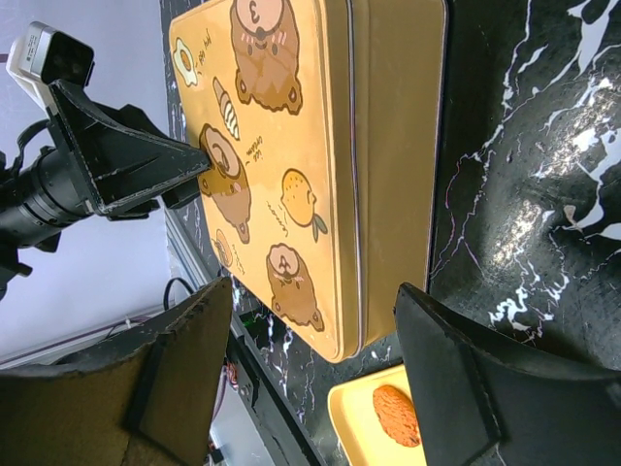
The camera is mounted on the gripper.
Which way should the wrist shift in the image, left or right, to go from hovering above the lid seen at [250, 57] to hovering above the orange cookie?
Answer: Right
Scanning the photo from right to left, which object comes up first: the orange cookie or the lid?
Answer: The orange cookie
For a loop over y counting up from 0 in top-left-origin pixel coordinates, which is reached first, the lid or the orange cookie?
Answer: The lid
